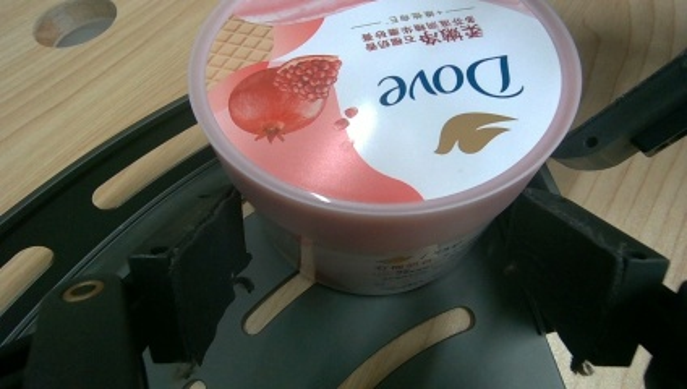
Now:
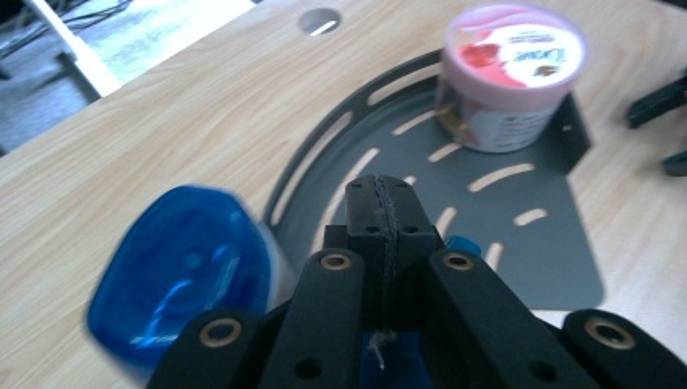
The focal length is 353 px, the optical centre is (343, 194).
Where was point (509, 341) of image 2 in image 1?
on the gripper
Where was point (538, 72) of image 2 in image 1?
[448, 137]
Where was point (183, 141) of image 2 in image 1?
out of view
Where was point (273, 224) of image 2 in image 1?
out of view
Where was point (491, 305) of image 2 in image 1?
on the gripper
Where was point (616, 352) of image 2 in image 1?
on the gripper
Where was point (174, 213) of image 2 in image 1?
moved
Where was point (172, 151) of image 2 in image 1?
out of view
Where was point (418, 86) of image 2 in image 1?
hidden
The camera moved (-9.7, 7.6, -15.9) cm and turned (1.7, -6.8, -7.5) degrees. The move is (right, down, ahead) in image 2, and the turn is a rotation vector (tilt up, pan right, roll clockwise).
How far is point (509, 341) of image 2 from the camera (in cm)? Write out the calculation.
Match in image 1: it moves with the camera, so can't triangulate
Depth by eye ~ 5.2 cm
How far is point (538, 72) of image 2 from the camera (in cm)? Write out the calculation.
Match in image 1: (448, 137)
Lens distortion: small
With the camera's turn undone = (448, 137) rotated by (-1.7, 6.8, 7.5) degrees = (501, 163)
Shift in y = 163 - 72 = 91 px
Pixels from centre = 163 - 194 = -31 px
Depth = (focal length * move down - pixels from centre * move ahead) / shift = (353 * 7.6 - (-31) * (-15.9)) / 91 = (2682.8 - 492.9) / 91 = 2189.9 / 91 = 24.1 cm
